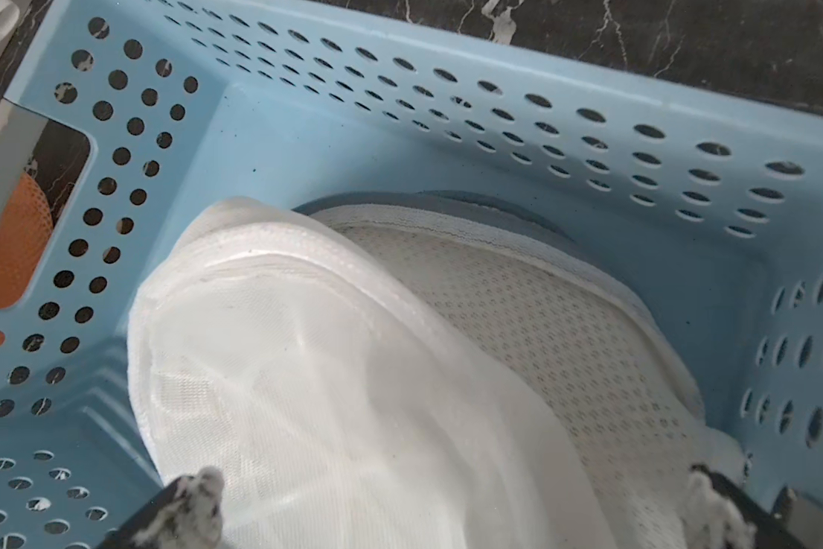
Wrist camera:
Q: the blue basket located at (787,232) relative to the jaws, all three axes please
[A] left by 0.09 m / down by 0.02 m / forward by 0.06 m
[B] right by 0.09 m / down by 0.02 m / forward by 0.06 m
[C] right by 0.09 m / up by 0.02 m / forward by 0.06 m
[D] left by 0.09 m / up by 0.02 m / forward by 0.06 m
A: C
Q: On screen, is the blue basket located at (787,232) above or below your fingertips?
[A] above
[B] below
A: A
